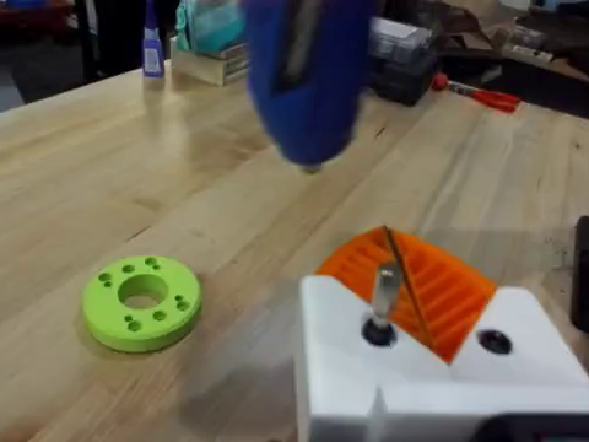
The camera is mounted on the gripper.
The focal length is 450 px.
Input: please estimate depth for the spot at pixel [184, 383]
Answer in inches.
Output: It's about 12.3 inches away.
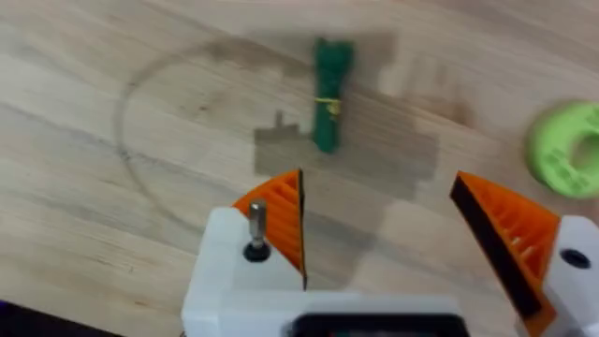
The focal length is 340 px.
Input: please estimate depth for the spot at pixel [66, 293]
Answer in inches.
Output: It's about 9.6 inches away.
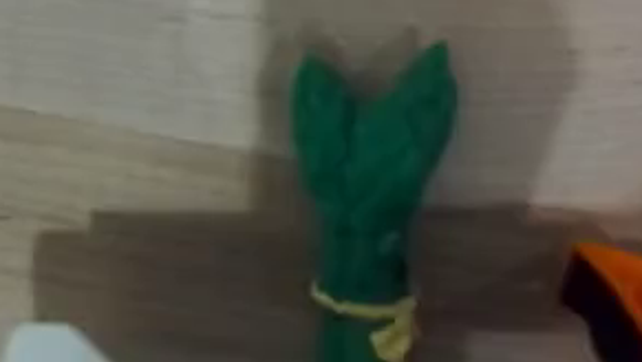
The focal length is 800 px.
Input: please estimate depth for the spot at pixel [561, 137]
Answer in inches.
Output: It's about 6.3 inches away.
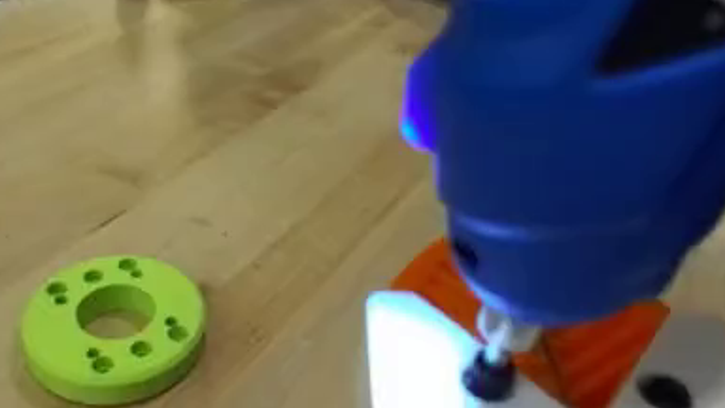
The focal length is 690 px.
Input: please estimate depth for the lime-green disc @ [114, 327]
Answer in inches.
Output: It's about 14.0 inches away.
